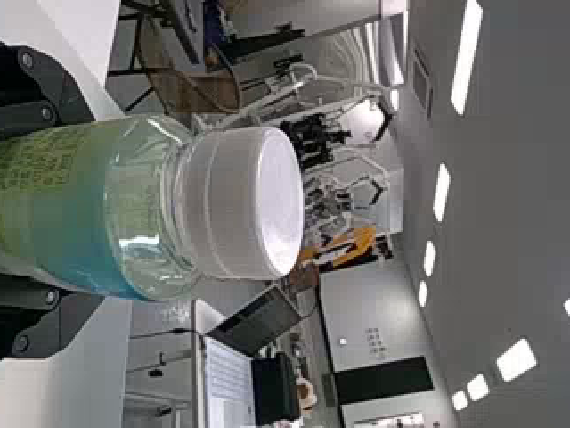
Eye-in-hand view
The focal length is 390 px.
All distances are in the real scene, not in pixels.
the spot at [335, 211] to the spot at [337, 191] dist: 0.2 metres
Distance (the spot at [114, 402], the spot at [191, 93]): 1.8 metres
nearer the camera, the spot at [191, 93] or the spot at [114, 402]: The spot at [114, 402]
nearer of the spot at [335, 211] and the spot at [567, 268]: The spot at [567, 268]
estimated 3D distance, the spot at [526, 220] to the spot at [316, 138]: 1.9 metres
